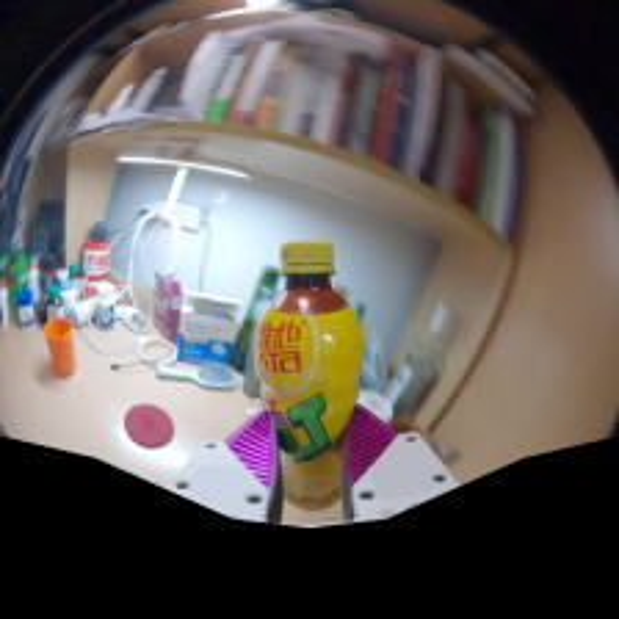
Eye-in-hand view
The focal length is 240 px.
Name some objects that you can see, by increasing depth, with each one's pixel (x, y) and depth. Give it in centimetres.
- red round coaster: [150, 426]; 28.4 cm
- book: [468, 167]; 30.1 cm
- clear glass bottle: [410, 385]; 43.1 cm
- green bottle: [266, 286]; 49.0 cm

